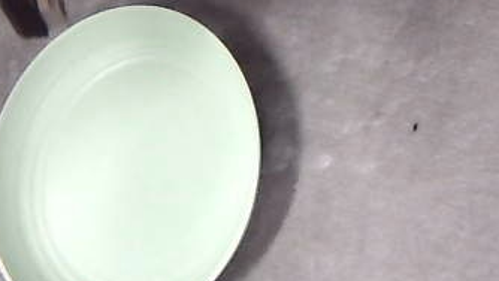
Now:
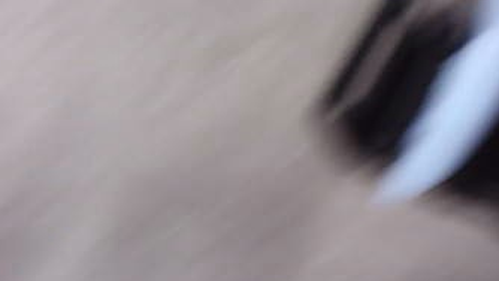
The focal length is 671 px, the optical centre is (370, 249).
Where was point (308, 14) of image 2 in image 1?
out of view
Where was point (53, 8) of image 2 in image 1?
out of view
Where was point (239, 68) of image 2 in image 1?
out of view
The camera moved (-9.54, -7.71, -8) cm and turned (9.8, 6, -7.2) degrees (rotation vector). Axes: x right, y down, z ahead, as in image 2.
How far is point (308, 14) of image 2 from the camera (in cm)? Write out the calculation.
Same point in image 1: out of view, so can't triangulate
Depth by eye ≈ 57.0 cm
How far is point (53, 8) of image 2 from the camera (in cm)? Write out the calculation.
Same point in image 1: out of view, so can't triangulate
Depth by eye ≈ 63.7 cm
